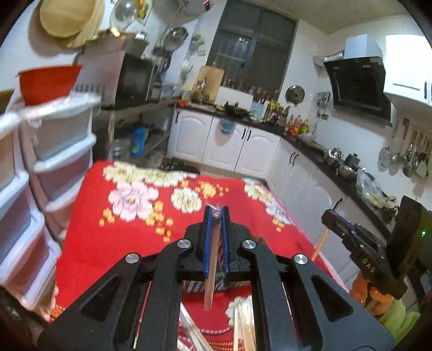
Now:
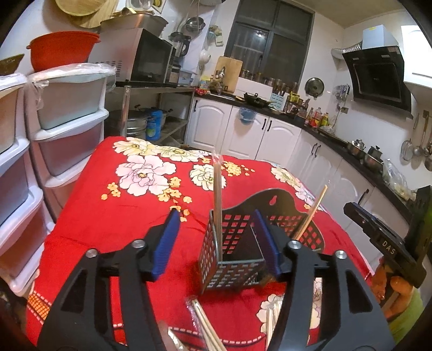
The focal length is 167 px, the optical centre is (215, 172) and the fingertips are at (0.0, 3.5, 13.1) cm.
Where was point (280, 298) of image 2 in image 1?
[245, 300]
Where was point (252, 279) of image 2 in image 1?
[220, 285]
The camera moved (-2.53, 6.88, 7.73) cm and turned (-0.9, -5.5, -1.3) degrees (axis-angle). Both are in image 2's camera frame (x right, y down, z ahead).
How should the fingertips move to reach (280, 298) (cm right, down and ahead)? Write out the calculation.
Match in image 1: (245, 300)
Lens distortion: too large to triangulate
Depth by eye ≈ 21.4 cm
Right of the camera ≈ 11.4 cm
Down from the camera ≈ 22.2 cm
Offset = (right, down, depth) − fingertips = (11.4, 22.2, 21.4) − (0.0, 3.5, 13.1) = (11.4, 18.7, 8.3) cm
Between the fingers? no
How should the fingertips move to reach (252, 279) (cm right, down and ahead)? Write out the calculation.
Match in image 1: (220, 285)
Lens distortion: too large to triangulate
Depth by eye ≈ 20.9 cm
Right of the camera ≈ 5.6 cm
Down from the camera ≈ 16.1 cm
Offset = (right, down, depth) − fingertips = (5.6, 16.1, 20.9) − (0.0, 3.5, 13.1) = (5.6, 12.6, 7.8) cm
Between the fingers? no
